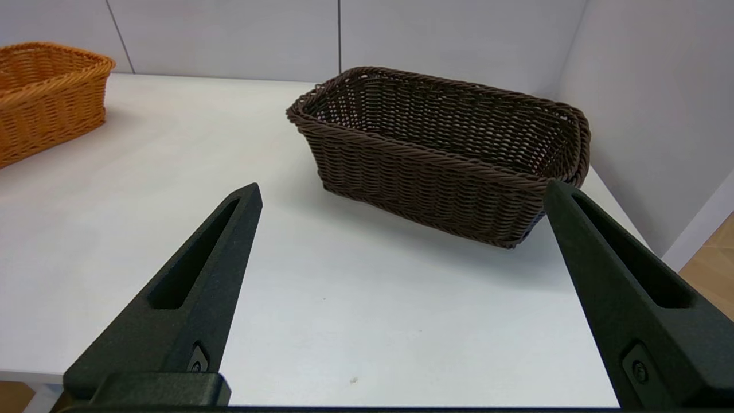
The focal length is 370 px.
pixel column 546, row 250 z distance from camera: 40.1 cm.
pixel column 139, row 365 distance from pixel column 58, row 59: 81.5 cm.
excess range of pixel column 22, row 253 relative to pixel column 139, row 365: 31.7 cm.
